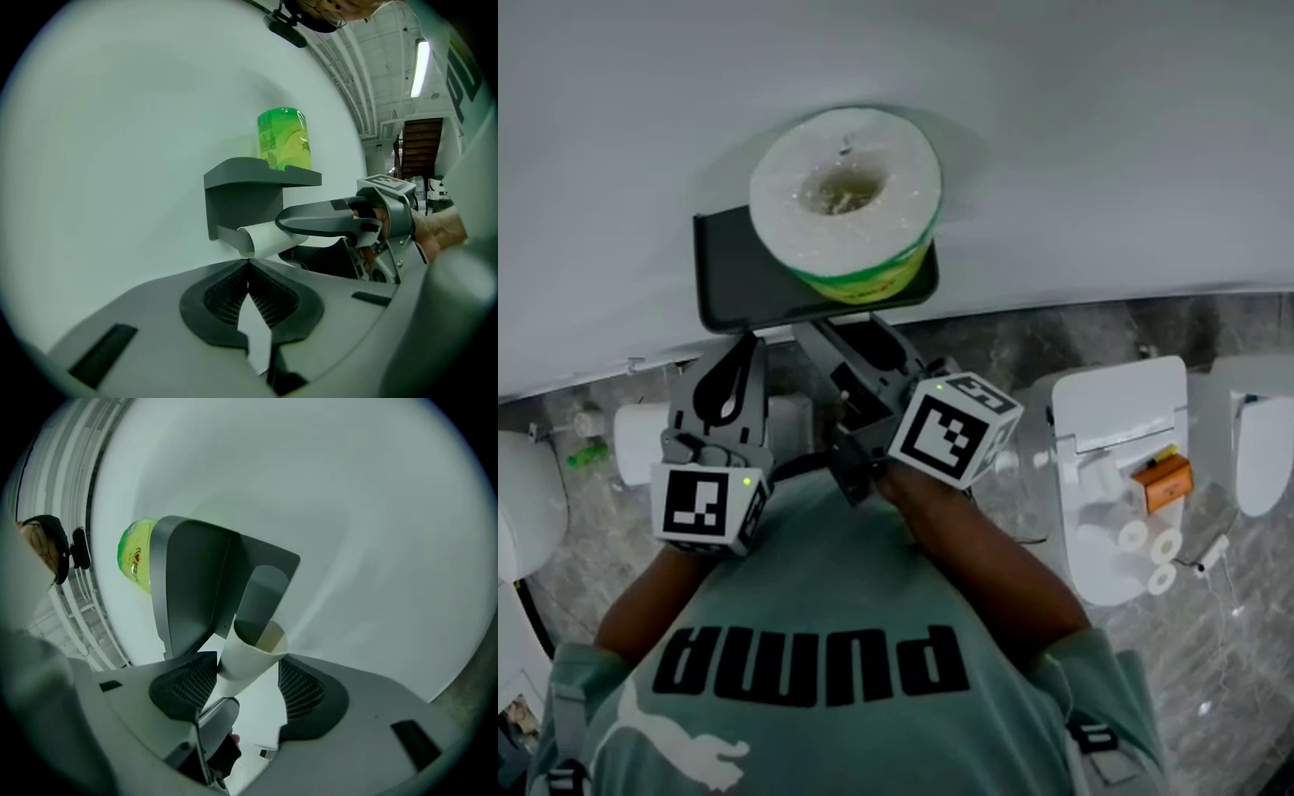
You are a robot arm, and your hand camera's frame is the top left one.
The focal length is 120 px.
Distance of the old tube near (261, 238) from the lens?
a) 0.11 meters
b) 0.19 meters
Answer: a)
Give the depth of the point at (241, 153) relative to the camera.
a) 0.28 meters
b) 0.19 meters
Answer: b)
How far from the camera would you say the point at (298, 129) is?
a) 0.08 meters
b) 0.15 meters
c) 0.04 meters
d) 0.02 meters
Answer: b)
